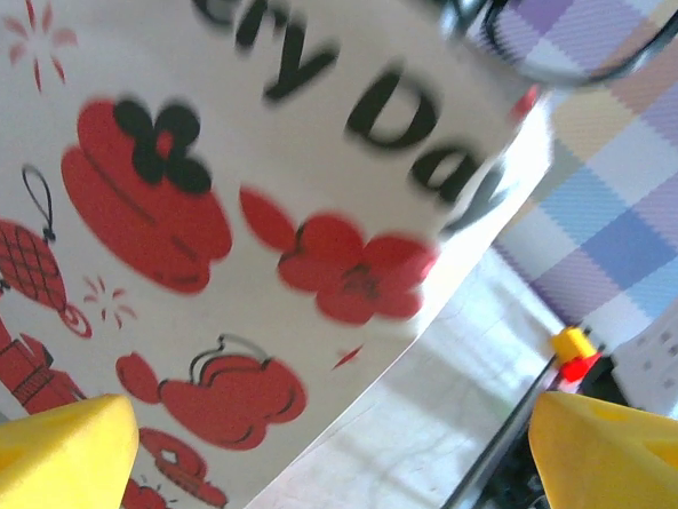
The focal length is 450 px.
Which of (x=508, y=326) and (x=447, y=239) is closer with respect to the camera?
(x=447, y=239)

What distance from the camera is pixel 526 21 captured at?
67.0 centimetres

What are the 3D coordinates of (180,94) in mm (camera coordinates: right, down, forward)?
(-39, -39, 107)

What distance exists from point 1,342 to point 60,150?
0.120m

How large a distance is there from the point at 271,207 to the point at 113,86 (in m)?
0.052

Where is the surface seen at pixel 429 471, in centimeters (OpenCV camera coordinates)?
(7.4, 17.8, 37.0)

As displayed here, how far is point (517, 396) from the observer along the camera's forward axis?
498 mm

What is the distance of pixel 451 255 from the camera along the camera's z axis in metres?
0.111

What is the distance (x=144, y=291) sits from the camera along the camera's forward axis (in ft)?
0.477

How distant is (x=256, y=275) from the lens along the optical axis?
4.96 inches

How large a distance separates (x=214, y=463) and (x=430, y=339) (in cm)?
33.2

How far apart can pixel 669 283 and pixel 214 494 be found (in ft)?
2.219

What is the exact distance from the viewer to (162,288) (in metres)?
0.141

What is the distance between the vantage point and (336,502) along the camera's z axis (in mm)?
311

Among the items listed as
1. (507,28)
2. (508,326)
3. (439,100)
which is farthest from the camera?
(507,28)

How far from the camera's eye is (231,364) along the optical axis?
148 mm

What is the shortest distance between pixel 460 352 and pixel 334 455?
8.39 inches

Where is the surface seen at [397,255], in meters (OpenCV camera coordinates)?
(0.014, 0.000, 0.109)

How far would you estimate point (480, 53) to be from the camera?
0.282 feet

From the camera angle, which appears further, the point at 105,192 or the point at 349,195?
the point at 105,192

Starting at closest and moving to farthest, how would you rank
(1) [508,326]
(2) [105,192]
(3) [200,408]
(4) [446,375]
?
(2) [105,192] < (3) [200,408] < (4) [446,375] < (1) [508,326]

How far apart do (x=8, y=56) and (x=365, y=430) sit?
13.02 inches

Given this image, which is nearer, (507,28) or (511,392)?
(511,392)
